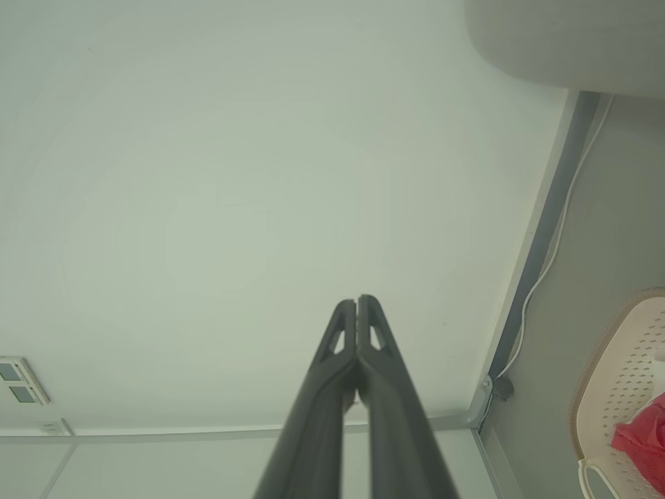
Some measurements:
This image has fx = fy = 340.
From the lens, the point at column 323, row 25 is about 23.0 in away.
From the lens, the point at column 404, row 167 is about 27.3 in away.
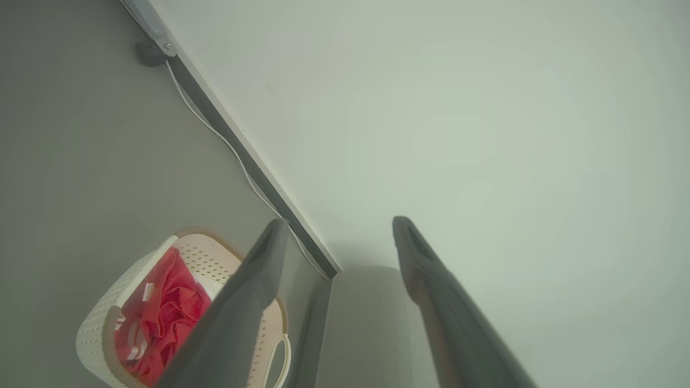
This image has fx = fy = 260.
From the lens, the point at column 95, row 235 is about 16.1 in away.
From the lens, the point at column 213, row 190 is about 26.2 in away.
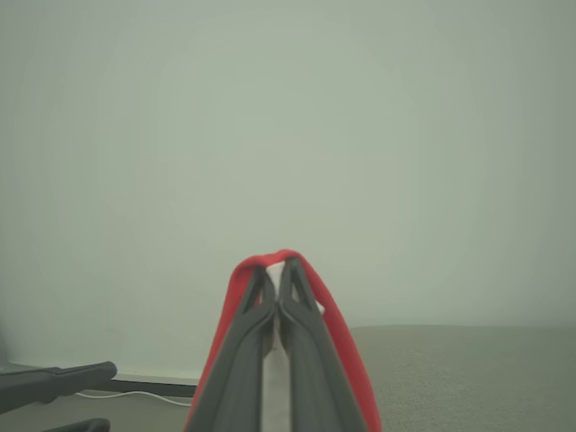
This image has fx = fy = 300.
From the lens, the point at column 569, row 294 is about 27.4 in away.
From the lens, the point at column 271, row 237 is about 28.0 in away.
